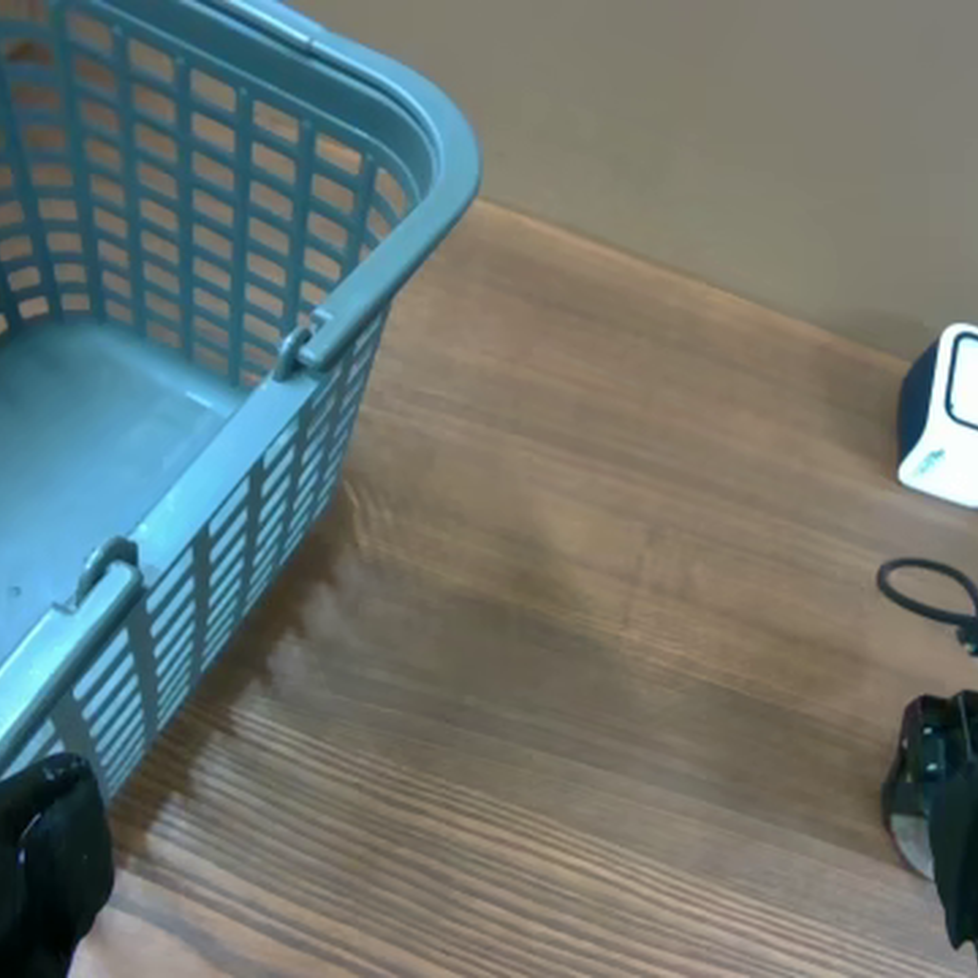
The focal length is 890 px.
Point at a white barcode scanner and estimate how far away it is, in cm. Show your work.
Position in the image: (971, 389)
Edges: (957, 499), (976, 327)
Apparent size = sqrt((976 - 957)^2 + (499 - 327)^2) = 173 px
Physical size ≈ 14.2 cm
Depth = focal length * physical size / apparent size = 890 * 14.2 / 173 = 73.1 cm
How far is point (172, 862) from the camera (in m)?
0.452
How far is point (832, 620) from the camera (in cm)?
63.6
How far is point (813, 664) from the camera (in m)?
0.611
